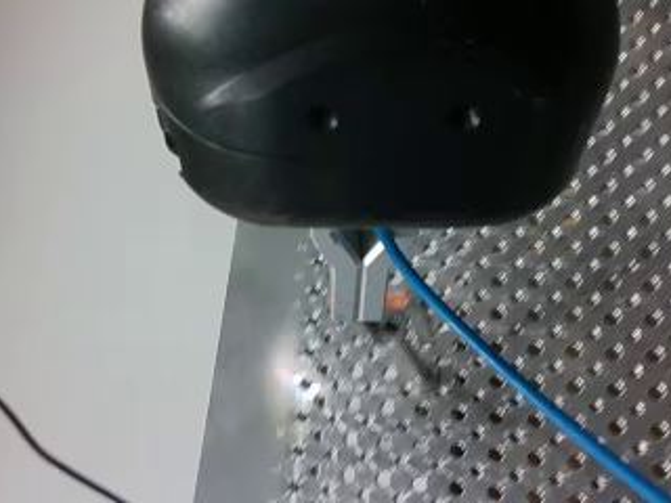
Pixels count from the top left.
### Depth of point (x=143, y=365) from the viewer? Roughly is fine. Answer in a sentence.
It's roughly 17 inches from the lens.

### Between point (x=51, y=214) and point (x=267, y=244), what's the distance? Roughly is fine. Tell me briefly.
approx 7 inches

### From where this photo was taken, how far away is point (x=242, y=397)? Roughly is fine. Tell me briefly.
About 15 inches from the camera.

### At what distance from the camera does point (x=13, y=330) appear? Roughly is fine. Tell me briefly.
18 inches or so.

### Say the depth of point (x=267, y=244). Roughly is fine. Answer in a sentence.
Point (x=267, y=244) sits about 17 inches away.

### Compute the norm of the vector from point (x=667, y=225) to point (x=143, y=365). Roughly is fine. Answer in a sentence.
I get 13 inches.

